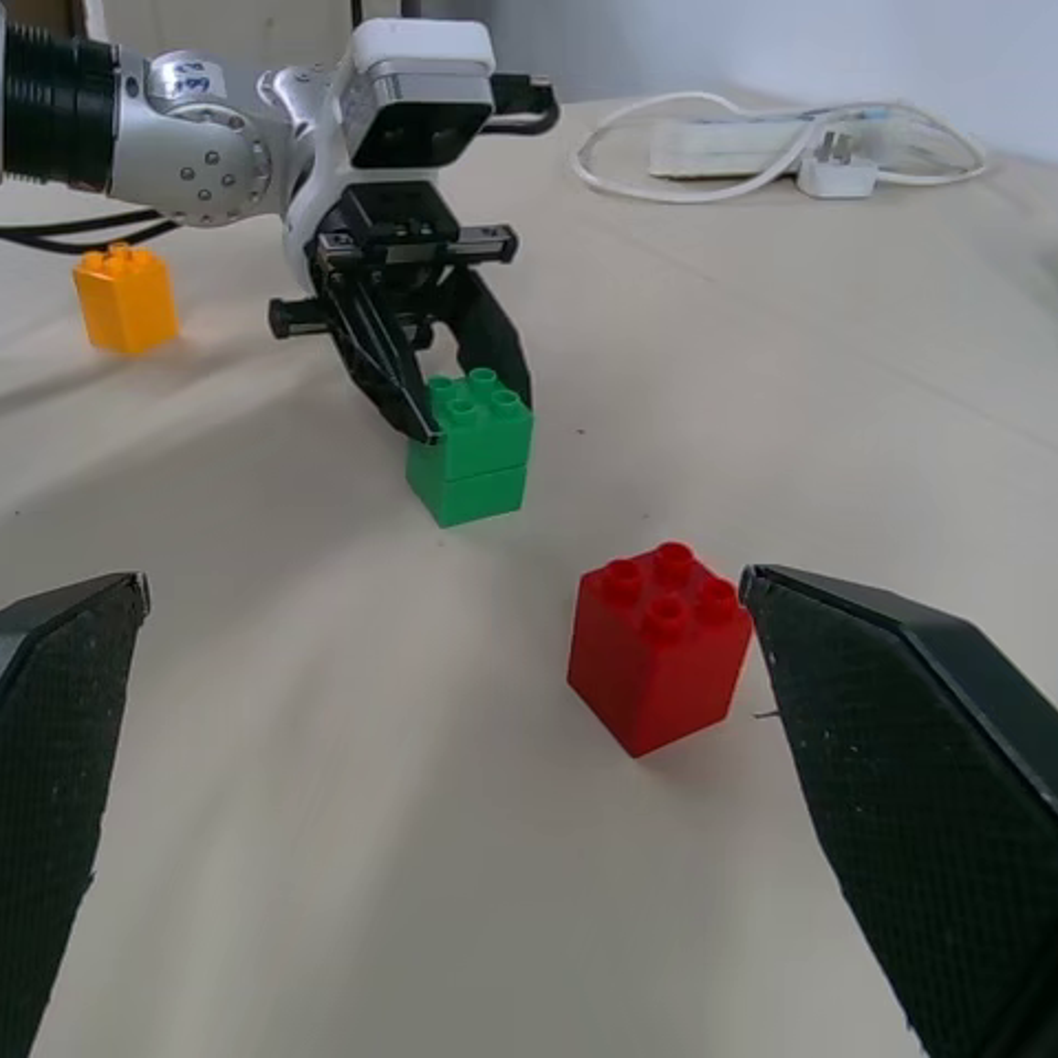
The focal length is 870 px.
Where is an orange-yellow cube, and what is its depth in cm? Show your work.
Pixel: (126, 296)
Opposite edges: (114, 246), (139, 353)
Apparent size = sqrt((139 - 114)^2 + (353 - 246)^2) = 110 px
Real size ≈ 5.1 cm
Distance from the camera = focal length * real size / apparent size = 870 * 5.1 / 110 = 40.3 cm
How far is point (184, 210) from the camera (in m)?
0.354
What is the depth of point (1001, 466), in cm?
31.4
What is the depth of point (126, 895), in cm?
20.0
